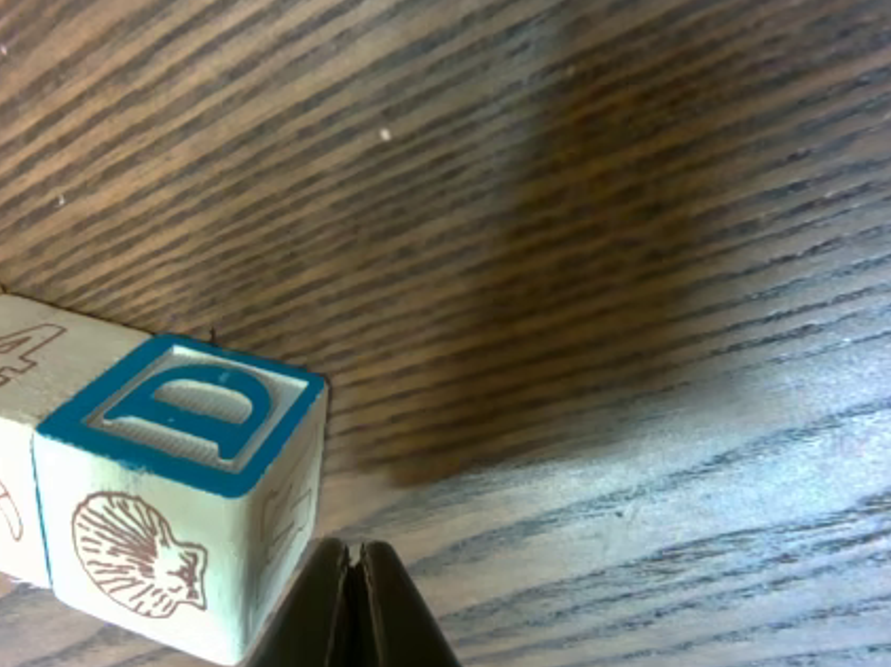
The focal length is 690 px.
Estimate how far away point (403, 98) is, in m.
0.084
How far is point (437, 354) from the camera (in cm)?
9.7
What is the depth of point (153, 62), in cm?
9.2
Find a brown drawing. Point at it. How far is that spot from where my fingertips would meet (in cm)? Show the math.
Where the fingertips would meet: at (350, 579), depth ≈ 9.5 cm
Brown drawing: at (149, 566), depth ≈ 8.9 cm
Ahead = object depth − fingertip depth = 8.9 − 9.5 = -0.6 cm
Right of the fingertips ≈ -2.6 cm
Down from the fingertips ≈ -0.4 cm
Distance = √(ahead² + right² + down²) = √((-0.6)² + (-2.6)² + (-0.4)²) = 2.7 cm
